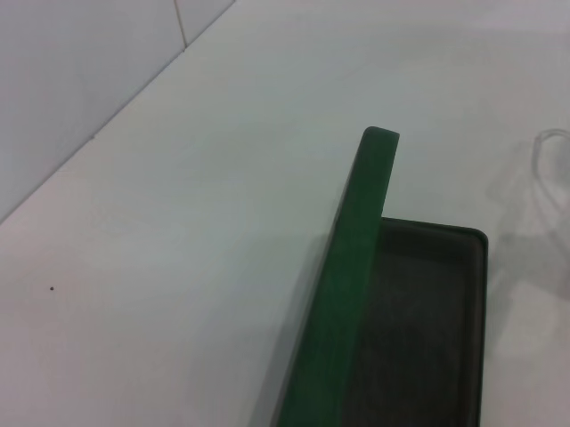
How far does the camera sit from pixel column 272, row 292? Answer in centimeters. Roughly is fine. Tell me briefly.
That's 29 centimeters.
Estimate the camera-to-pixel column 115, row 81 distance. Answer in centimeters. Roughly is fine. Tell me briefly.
Estimated at 42 centimeters.
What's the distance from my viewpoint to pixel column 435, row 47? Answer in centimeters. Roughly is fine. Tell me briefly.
That's 46 centimeters.
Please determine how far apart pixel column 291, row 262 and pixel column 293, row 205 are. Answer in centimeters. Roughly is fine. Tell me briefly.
They're about 5 centimeters apart.
